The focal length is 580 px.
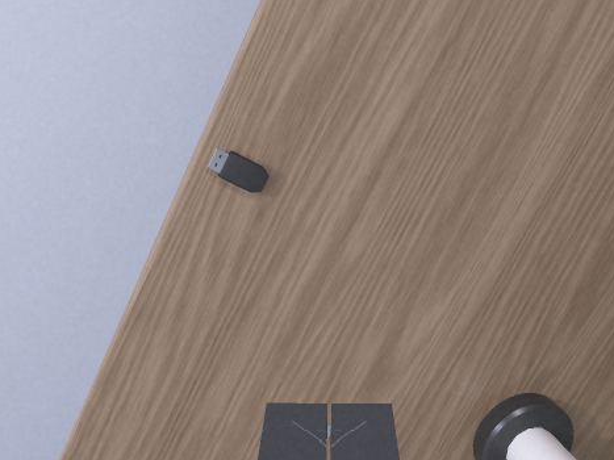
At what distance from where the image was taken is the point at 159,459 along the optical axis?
17.50 inches

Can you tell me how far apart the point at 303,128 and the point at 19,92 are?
3.274 ft

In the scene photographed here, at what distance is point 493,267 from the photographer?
0.457 m

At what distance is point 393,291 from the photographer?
1.459 feet

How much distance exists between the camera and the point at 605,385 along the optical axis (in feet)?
1.698

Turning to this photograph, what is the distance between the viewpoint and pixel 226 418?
446 millimetres

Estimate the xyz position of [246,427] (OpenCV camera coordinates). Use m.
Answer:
(-0.047, 0.154, 0.452)

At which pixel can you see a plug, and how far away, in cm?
(238, 170), 38.6 cm

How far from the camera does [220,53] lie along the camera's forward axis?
124.6cm

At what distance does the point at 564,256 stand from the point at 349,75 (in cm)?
23.4

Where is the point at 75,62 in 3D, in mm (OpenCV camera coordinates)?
(-459, -333, 1198)

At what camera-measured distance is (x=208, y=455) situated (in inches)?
17.81

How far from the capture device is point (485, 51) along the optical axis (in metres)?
0.406

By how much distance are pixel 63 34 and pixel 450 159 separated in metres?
1.008

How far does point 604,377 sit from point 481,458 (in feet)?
0.450
